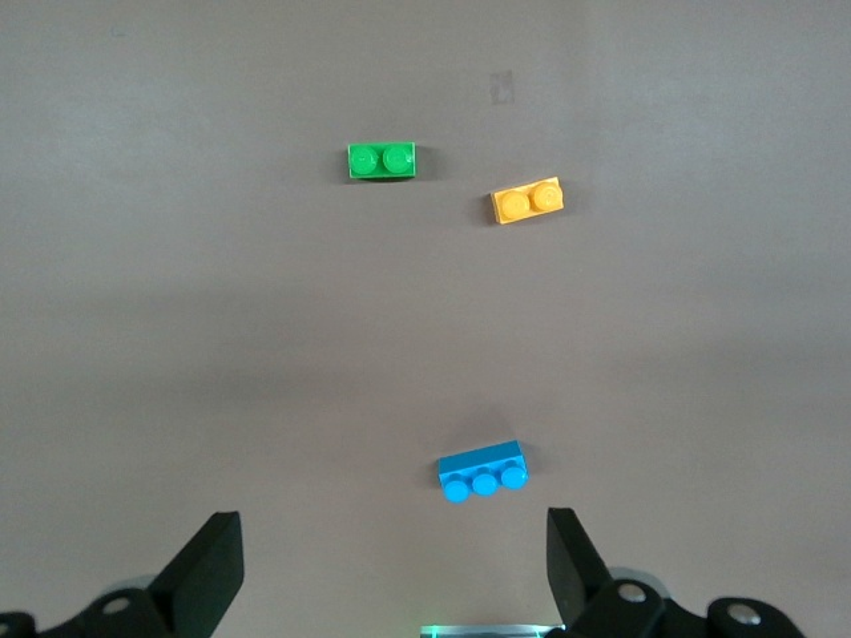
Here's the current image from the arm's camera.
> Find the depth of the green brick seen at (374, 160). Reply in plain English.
The estimated depth of the green brick seen at (374, 160) from the camera is 47.1 centimetres.
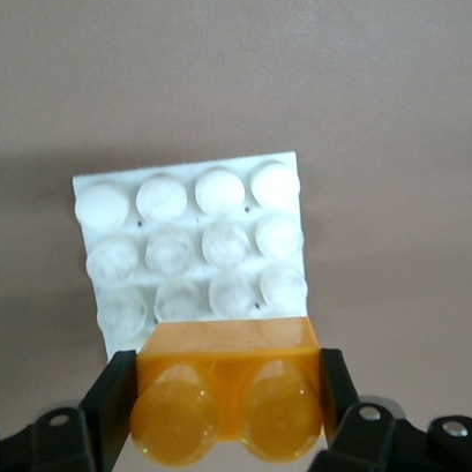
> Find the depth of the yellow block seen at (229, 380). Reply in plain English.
The estimated depth of the yellow block seen at (229, 380) from the camera is 14.8 centimetres.
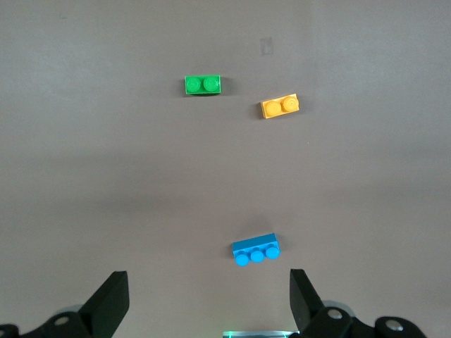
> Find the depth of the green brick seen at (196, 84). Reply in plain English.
The estimated depth of the green brick seen at (196, 84) from the camera is 46.9 centimetres.
